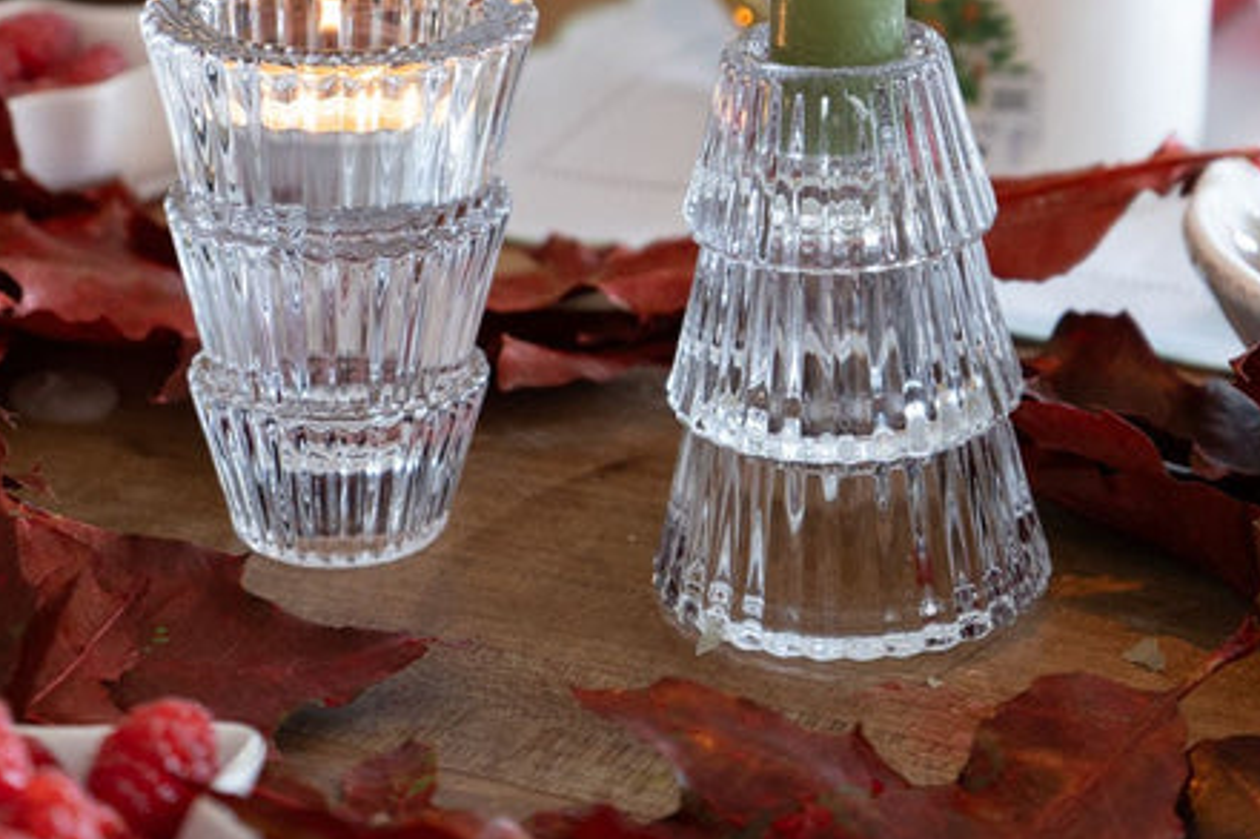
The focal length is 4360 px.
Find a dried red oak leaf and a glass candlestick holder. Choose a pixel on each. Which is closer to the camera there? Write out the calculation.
Dried red oak leaf: at (1083, 207), depth ~ 81.5 cm
Glass candlestick holder: at (846, 373), depth ~ 73.3 cm
Depths: 73.3 < 81.5
Answer: glass candlestick holder
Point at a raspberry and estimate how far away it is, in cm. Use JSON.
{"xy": [32, 831], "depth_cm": 60.9}
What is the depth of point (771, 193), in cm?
73.0
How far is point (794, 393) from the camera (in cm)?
73.4
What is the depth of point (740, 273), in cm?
73.8
